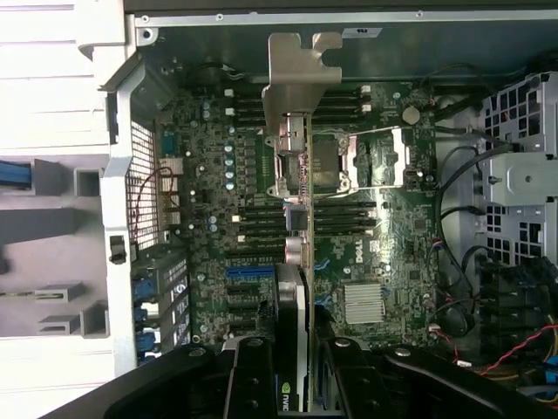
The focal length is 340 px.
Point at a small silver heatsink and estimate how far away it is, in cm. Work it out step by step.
Pixel: (362, 302)
Edge pixels: (363, 283), (365, 324)
Size in the image = sqrt((365 - 363)^2 + (324 - 283)^2) = 41 px
Actual size ≈ 4.7 cm
Depth = focal length * actual size / size in the image = 340 * 4.7 / 41 = 39.0 cm
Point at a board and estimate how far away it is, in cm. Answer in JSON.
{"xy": [392, 236], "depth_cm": 39.1}
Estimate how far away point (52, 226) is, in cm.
35.6
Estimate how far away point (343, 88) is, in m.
0.38
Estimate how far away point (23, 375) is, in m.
0.40
